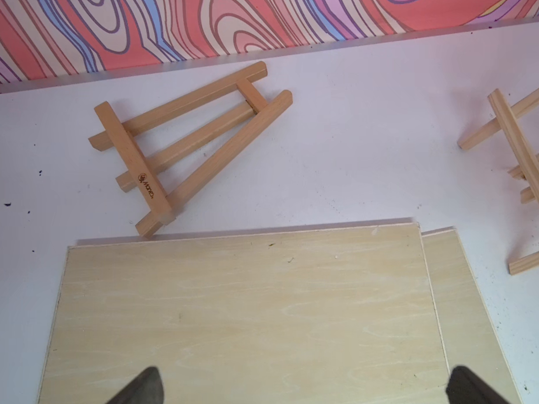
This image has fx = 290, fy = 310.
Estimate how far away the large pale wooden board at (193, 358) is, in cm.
33.6
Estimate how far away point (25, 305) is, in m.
0.356
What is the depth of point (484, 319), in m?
0.363
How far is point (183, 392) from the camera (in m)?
0.326
